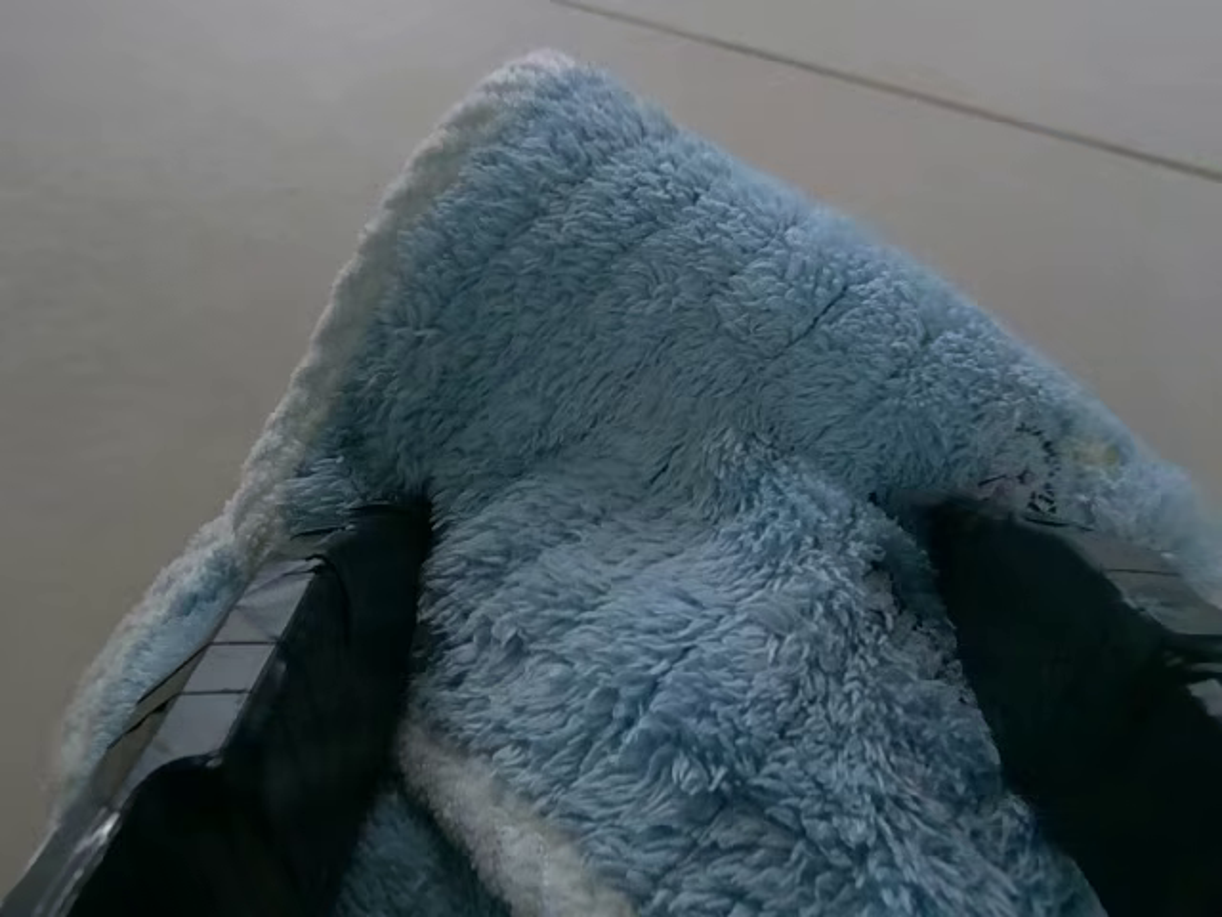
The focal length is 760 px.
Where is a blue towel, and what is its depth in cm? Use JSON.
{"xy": [663, 390], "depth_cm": 9.4}
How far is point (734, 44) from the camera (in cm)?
17.5
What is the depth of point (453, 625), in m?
0.085
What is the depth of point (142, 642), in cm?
8.6
